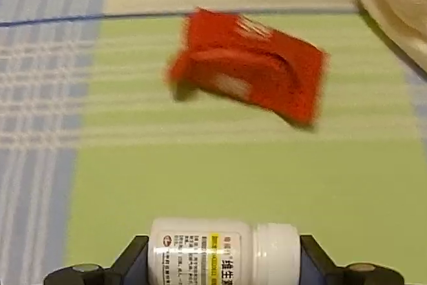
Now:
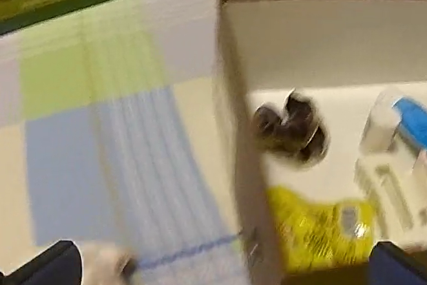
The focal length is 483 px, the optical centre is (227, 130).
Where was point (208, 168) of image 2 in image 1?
out of view
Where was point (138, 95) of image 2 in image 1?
out of view
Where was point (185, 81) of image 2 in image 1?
out of view
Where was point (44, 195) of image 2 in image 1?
out of view
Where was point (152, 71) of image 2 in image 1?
out of view
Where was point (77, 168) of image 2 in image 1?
out of view
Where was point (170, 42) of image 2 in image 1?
out of view
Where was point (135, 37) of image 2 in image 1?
out of view
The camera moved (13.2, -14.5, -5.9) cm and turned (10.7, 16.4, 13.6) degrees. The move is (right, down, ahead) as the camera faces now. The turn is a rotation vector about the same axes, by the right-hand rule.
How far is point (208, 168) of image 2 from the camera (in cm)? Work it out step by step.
In image 1: out of view, so can't triangulate
Depth: about 40.5 cm
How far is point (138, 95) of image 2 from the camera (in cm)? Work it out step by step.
In image 1: out of view, so can't triangulate
Depth: about 45.9 cm
